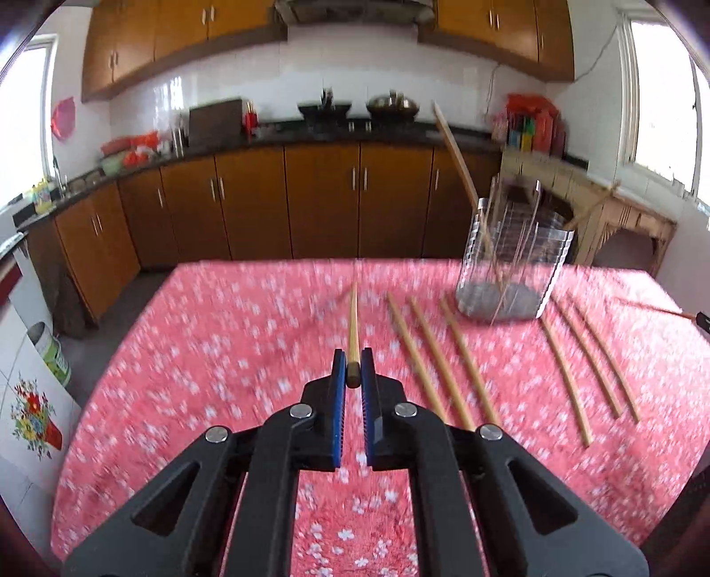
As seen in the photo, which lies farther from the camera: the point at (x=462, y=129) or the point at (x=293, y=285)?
the point at (x=462, y=129)

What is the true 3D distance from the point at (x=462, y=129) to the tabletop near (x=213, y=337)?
2015mm

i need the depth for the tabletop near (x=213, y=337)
283mm

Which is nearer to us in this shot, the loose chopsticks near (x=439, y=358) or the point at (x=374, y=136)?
the loose chopsticks near (x=439, y=358)

